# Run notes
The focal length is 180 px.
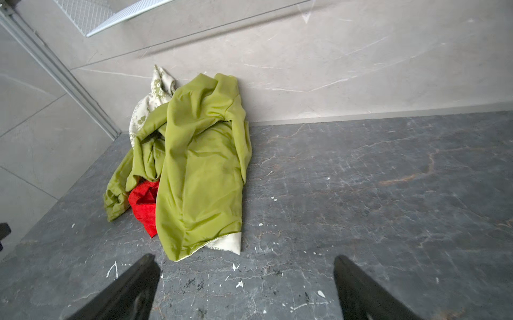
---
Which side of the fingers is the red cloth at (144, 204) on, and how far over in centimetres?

left 18.8cm

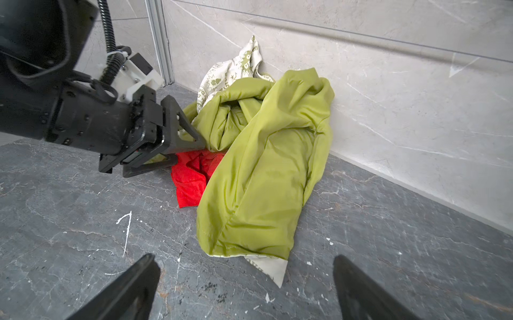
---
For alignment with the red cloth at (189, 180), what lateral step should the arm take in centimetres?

left 8.8cm

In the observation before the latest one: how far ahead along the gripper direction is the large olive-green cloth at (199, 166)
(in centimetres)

22.1cm

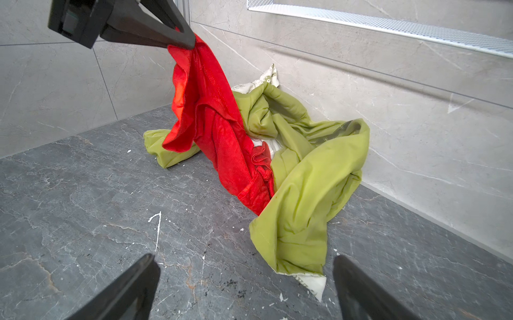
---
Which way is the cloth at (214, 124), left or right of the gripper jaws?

left

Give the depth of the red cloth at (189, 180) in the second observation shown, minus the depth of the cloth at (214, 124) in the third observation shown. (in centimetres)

4.5cm

